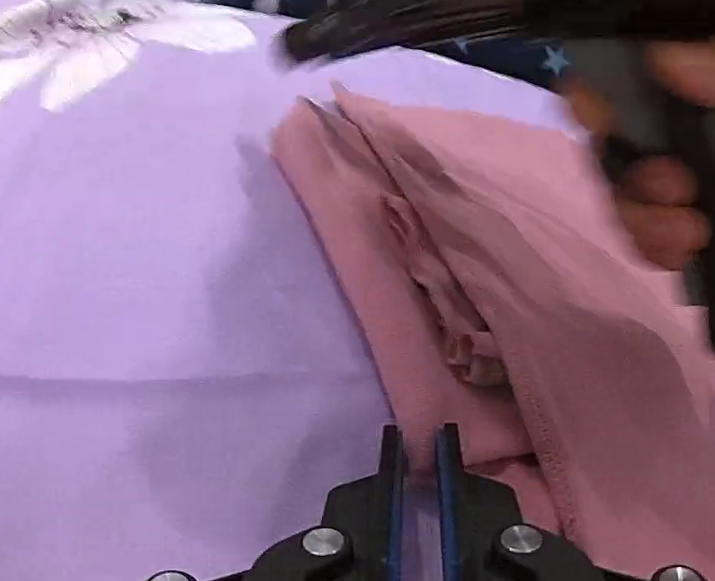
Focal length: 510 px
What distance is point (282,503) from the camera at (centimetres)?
11.5 centimetres
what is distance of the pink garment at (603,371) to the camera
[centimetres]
15.8 centimetres
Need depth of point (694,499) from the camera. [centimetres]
13.6 centimetres
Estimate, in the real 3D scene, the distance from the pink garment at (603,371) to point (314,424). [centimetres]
9.9 centimetres
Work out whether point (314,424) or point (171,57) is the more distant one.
point (171,57)
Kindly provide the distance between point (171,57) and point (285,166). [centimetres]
11.9 centimetres
